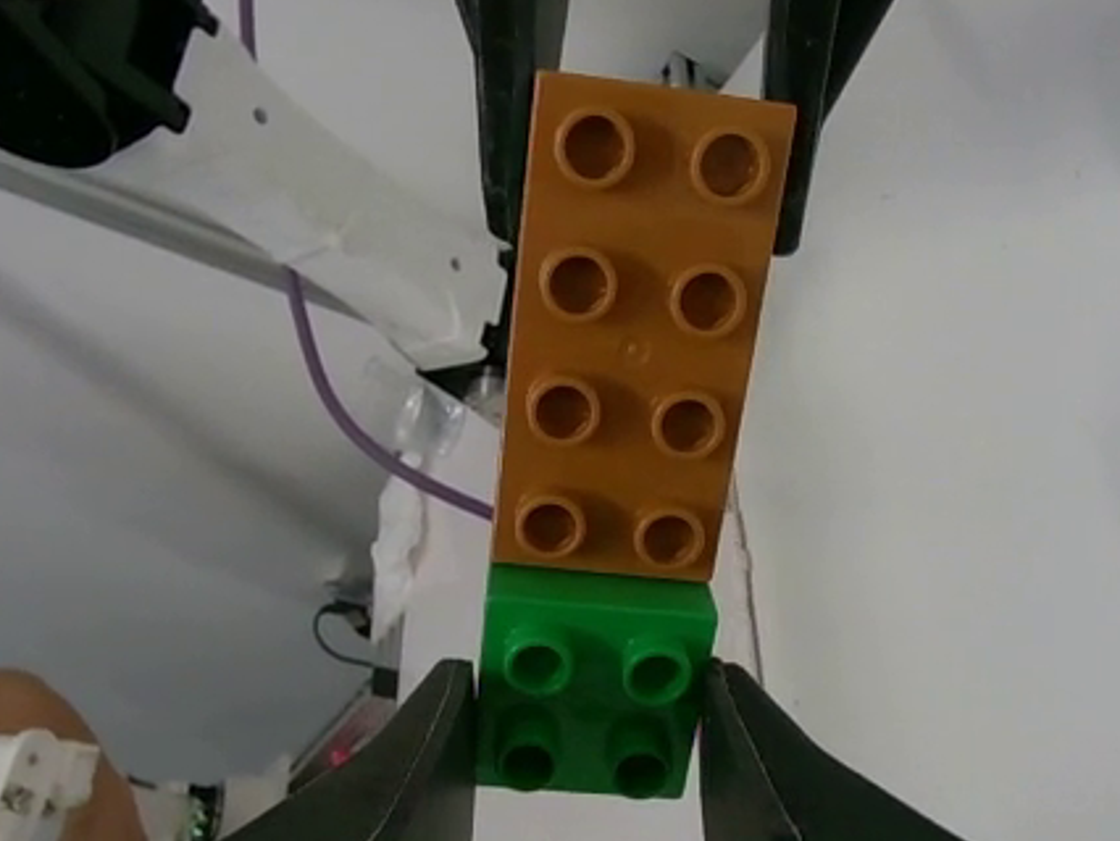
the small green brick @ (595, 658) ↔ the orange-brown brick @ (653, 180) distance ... 6.3cm
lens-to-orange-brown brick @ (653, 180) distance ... 12.8cm
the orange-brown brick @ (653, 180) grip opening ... 3.1cm
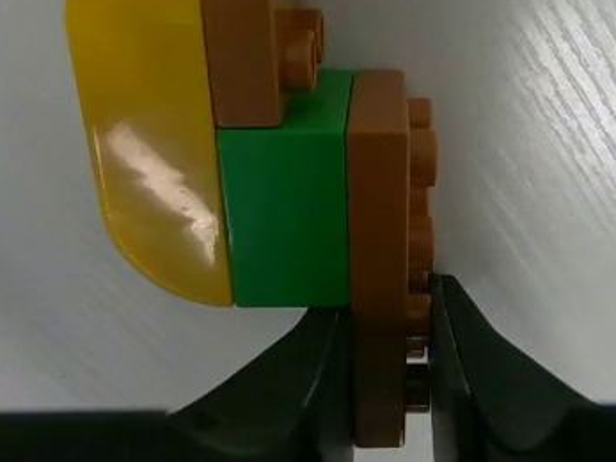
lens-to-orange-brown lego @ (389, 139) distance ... 10.4cm
